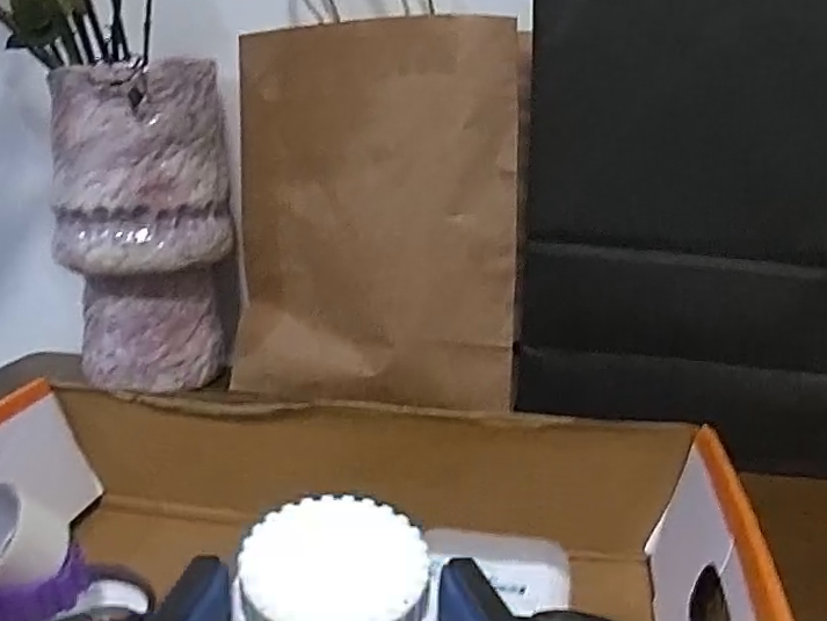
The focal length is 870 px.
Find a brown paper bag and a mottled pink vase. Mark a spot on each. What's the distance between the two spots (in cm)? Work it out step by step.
Brown paper bag: pixel (379, 130), depth ≈ 57.2 cm
Mottled pink vase: pixel (142, 151), depth ≈ 57.0 cm
Offset in the image plane ≈ 16.4 cm
Depth offset = 57.2 − 57.0 = 0.2 cm
Distance = √(offset in the image plane² + depth offset²) = √(16.4² + 0.2²) = 16.4 cm
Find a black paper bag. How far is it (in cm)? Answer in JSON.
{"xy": [734, 193], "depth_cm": 46.0}
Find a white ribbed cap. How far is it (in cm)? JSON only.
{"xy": [334, 580], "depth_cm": 14.8}
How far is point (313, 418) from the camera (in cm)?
41.7
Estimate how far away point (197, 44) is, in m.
0.659
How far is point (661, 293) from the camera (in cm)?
48.9
